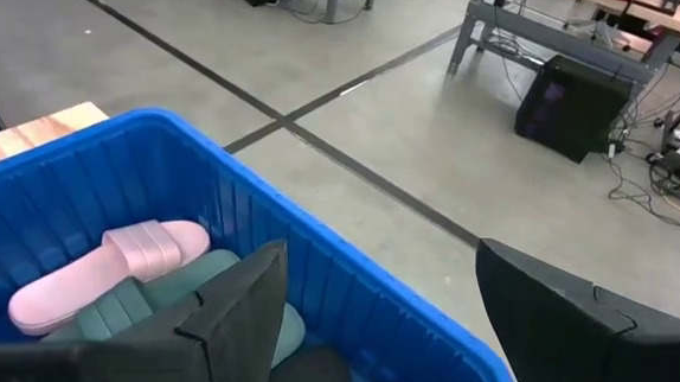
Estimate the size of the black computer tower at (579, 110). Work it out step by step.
True span: about 50.9 cm
Edge pixels: (530, 87), (612, 126)
Apparent span = sqrt((612 - 530)^2 + (126 - 87)^2) = 91 px
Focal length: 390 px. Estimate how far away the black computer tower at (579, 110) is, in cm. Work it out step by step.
Depth = focal length * true span / apparent span = 390 * 50.9 / 91 = 218.1 cm
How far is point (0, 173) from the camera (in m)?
0.43
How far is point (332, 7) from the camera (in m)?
3.35
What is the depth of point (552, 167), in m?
2.36
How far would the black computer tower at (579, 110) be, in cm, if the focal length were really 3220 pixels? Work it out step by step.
Depth = focal length * true span / apparent span = 3220 * 50.9 / 91 = 1801.1 cm
